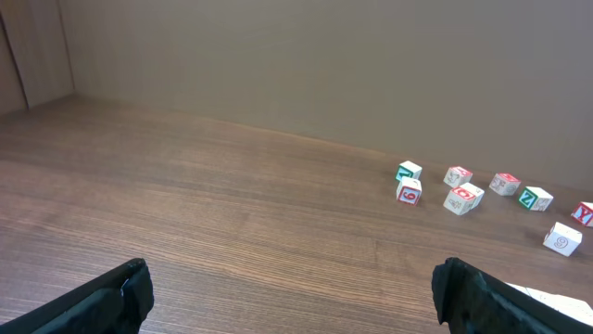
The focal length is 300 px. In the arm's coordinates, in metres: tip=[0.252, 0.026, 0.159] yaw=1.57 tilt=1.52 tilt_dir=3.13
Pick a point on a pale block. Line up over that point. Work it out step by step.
Pale block: pixel (409, 191)
Spot straight below the gripper: below the image
Offset right in the image ≈ 0.199 m
Offset up in the image ≈ 0.321 m
Image right, in the arm's axes = (cos(yaw), sin(yaw)) = (cos(1.57), sin(1.57)) = (0.001, 1.000)
Image up, in the arm's axes = (-sin(yaw), cos(yaw)) = (-1.000, 0.001)
Move = offset right × image right + offset up × image up = 0.199 × (0.001, 1.000) + 0.321 × (-1.000, 0.001) = (-0.321, 0.199) m
Goal = tip + move = (0.252, 0.026) + (-0.321, 0.199) = (-0.069, 0.225) m
Length of the move = √((-0.321)² + 0.199²) = 0.378 m
Lined up before the move (within 0.02 m)? 0.378 ≥ 0.02, so no
